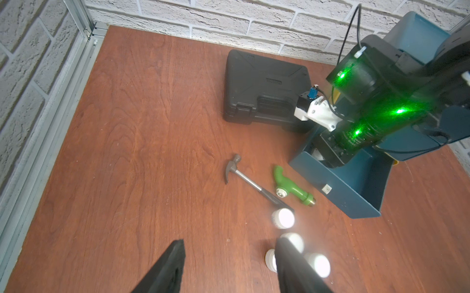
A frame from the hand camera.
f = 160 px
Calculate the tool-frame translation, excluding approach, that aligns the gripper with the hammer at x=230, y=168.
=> 0.2 centimetres to the left, 10.2 centimetres down.
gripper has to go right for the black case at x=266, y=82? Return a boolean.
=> True
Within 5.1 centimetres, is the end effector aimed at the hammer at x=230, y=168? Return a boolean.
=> False
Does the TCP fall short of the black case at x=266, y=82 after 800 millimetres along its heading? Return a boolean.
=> False
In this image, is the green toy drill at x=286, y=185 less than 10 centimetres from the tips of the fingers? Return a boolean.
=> False
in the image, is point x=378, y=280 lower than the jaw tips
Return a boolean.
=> True.
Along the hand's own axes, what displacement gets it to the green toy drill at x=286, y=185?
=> 11.8 centimetres to the right, 13.6 centimetres down, 22.2 centimetres forward.
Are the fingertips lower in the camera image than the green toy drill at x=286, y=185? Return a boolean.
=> True.
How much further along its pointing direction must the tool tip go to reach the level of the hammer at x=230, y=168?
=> Around 23.3 centimetres.
